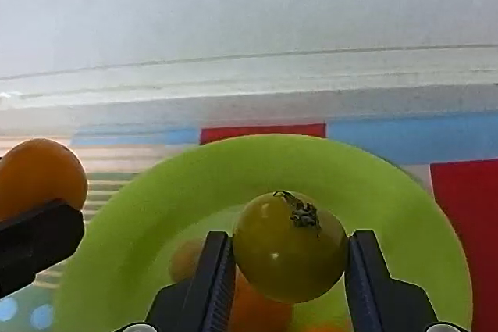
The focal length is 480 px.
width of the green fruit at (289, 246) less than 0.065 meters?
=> yes
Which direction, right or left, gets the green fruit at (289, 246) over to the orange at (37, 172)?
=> left
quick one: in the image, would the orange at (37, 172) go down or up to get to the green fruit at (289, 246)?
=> down
